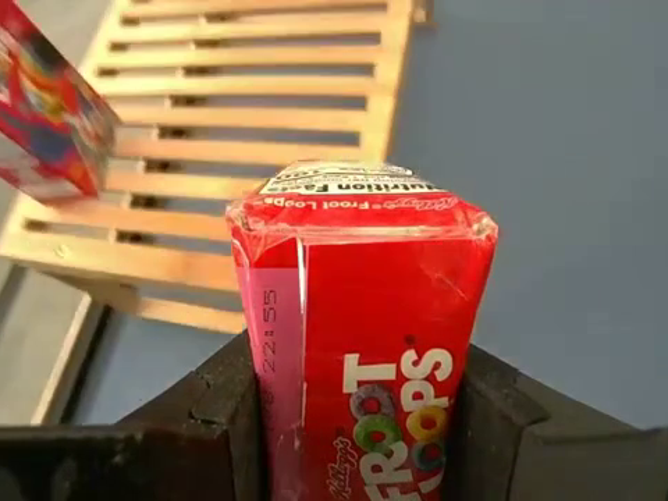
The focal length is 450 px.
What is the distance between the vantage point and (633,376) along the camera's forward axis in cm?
34.7

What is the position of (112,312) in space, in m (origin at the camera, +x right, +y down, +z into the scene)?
(-0.232, 0.065, 0.454)

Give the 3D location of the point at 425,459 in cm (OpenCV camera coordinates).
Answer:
(1.6, 3.6, 7.9)

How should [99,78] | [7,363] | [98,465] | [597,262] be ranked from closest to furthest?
[98,465]
[99,78]
[597,262]
[7,363]

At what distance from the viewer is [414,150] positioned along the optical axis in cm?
45.9

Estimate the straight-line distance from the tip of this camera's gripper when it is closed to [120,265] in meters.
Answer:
0.205

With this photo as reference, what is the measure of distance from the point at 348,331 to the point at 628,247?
39.5 cm

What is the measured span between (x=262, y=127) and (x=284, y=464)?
9.47 inches

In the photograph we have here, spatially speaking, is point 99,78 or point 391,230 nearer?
point 391,230

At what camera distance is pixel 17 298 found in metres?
1.510

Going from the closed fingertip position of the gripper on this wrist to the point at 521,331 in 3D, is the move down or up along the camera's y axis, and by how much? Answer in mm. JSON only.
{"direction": "down", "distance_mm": 45}

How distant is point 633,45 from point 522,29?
0.343 ft

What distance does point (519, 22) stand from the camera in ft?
1.639

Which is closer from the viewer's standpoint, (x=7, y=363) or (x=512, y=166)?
(x=512, y=166)

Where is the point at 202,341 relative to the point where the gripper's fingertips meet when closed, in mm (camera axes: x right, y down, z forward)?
(-130, 68, 316)

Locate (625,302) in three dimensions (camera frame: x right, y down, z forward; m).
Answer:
(0.228, 0.041, 0.368)

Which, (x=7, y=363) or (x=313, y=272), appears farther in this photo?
(x=7, y=363)

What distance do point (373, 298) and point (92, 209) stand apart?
0.903 ft

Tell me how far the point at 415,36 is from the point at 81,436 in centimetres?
56.0

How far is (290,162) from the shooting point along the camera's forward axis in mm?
271

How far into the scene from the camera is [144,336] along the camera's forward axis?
1.438ft

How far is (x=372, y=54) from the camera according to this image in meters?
0.293

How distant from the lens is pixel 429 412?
76 mm

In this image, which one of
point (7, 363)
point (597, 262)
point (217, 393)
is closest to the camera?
point (217, 393)

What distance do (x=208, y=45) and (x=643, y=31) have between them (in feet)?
1.401

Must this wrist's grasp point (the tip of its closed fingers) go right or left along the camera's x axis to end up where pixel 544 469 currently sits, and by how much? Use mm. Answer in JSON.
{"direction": "right", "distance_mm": 23}

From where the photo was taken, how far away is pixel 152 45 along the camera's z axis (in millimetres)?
342
